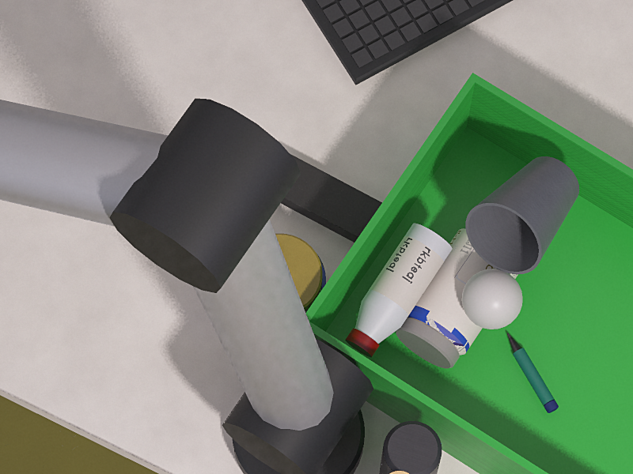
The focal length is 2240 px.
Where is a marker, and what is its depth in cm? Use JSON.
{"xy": [532, 376], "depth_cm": 215.4}
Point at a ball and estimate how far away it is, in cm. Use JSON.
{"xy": [492, 299], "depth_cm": 206.8}
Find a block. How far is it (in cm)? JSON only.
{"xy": [330, 201], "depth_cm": 220.1}
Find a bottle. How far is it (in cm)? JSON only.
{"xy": [398, 287], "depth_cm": 209.9}
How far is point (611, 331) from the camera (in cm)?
218.1
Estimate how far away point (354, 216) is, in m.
2.196
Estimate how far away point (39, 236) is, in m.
2.212
